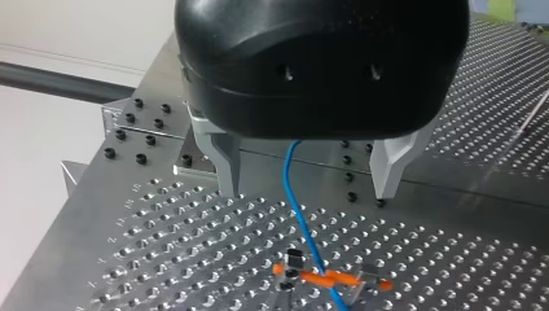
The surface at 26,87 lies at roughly 50 cm from the camera.
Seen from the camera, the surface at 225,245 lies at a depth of 33 cm.
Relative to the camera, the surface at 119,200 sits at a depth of 34 cm.
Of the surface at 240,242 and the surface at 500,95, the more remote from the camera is the surface at 500,95.
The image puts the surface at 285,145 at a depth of 45 cm.
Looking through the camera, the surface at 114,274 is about 29 cm away.
